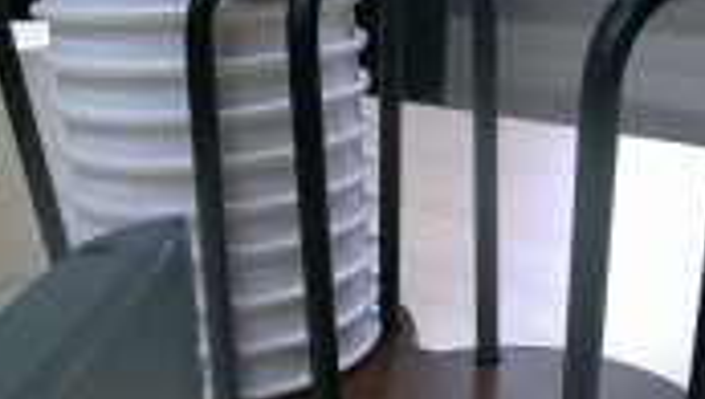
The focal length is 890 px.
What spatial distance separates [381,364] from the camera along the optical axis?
257 mm

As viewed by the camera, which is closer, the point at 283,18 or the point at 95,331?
the point at 95,331

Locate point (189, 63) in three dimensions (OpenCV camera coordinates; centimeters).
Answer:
(-3.6, -3.0, 20.5)

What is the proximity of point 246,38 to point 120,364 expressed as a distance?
0.143 m

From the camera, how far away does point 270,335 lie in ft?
0.774

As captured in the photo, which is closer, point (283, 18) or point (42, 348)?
point (42, 348)

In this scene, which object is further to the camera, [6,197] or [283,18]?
[6,197]

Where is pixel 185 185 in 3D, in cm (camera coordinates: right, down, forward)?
(-4.0, -0.3, 22.2)

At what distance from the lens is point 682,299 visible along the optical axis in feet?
1.051

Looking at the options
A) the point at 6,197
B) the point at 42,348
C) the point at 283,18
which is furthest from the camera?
the point at 6,197

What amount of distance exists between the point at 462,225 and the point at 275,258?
0.189 m

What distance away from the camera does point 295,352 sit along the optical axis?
0.240 metres

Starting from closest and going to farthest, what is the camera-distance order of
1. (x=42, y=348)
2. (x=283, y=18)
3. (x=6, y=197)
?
(x=42, y=348) → (x=283, y=18) → (x=6, y=197)

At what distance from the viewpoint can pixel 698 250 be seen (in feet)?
1.194

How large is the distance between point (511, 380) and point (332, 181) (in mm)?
74

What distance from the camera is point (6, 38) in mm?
254

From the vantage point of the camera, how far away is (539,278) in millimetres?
344

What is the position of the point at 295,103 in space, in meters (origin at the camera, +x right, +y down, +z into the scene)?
(-0.011, -0.020, 0.189)

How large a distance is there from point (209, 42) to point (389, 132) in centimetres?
7.0

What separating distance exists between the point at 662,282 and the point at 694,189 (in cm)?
13.3

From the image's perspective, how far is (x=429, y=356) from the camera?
25.9 cm

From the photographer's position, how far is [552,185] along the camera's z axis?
0.465 meters
